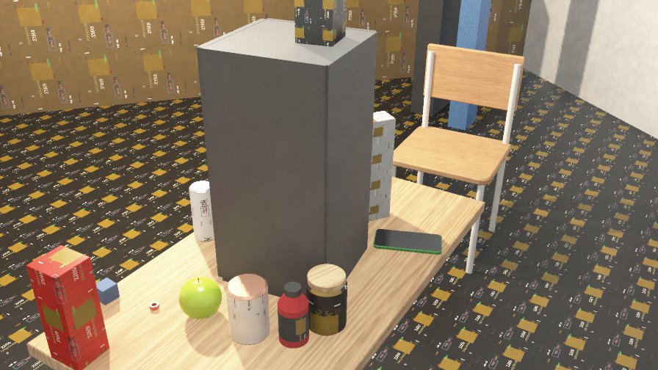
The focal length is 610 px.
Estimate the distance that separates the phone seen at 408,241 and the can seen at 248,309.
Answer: Estimated: 18.4 in.
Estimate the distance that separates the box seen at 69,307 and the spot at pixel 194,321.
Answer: Estimated: 9.7 in.
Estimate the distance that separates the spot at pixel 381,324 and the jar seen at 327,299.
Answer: Estimated: 5.6 in.
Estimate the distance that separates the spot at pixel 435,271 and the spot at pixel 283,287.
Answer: Estimated: 13.6 in.
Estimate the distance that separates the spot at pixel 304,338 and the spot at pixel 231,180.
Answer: Estimated: 12.6 in.
